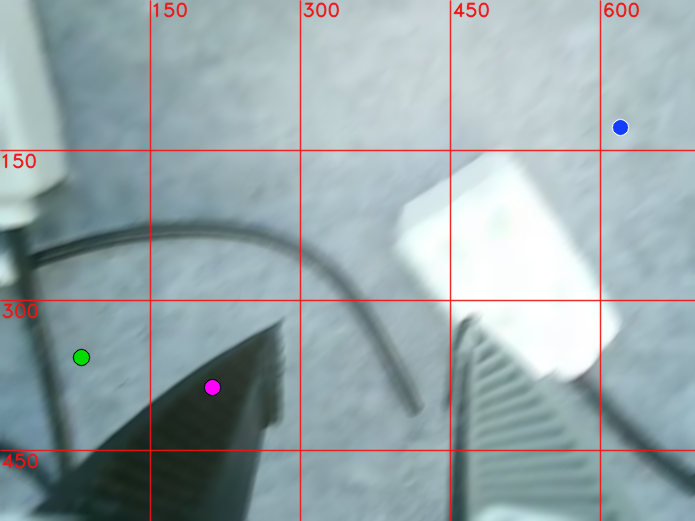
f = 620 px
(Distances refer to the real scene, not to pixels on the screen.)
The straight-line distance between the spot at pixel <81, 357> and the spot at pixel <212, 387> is 75 mm.
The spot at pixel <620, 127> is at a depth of 139 mm.
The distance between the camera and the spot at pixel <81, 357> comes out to 165 mm.
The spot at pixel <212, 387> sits 109 mm from the camera.
